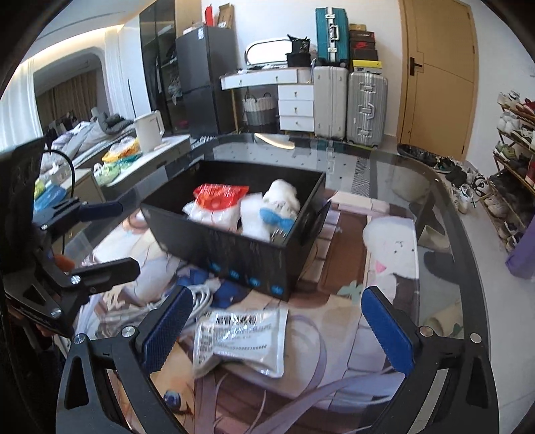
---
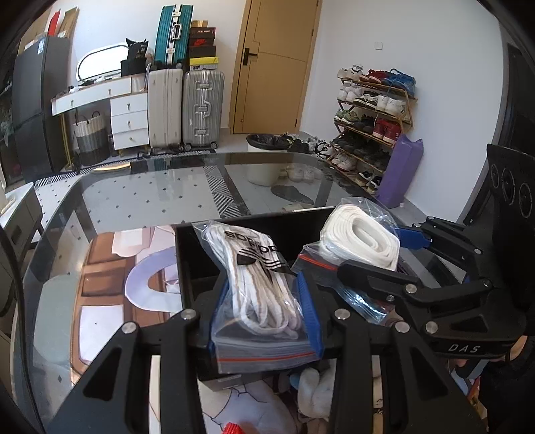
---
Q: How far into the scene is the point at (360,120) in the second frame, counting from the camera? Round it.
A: Close to 148cm.
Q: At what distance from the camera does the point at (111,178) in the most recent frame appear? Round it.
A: It's 36cm away.
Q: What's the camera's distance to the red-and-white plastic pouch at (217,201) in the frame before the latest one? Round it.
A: I'd estimate 20cm.
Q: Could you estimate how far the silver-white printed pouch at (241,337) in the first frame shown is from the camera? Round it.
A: 15cm.
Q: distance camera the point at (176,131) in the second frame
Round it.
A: Approximately 155cm.
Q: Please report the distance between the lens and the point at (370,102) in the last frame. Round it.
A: The point at (370,102) in the last frame sits about 121cm away.
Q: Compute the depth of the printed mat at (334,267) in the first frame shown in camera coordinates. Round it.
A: Around 21cm.
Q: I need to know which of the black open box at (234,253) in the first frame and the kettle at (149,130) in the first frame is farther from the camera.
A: The kettle sits farther back.
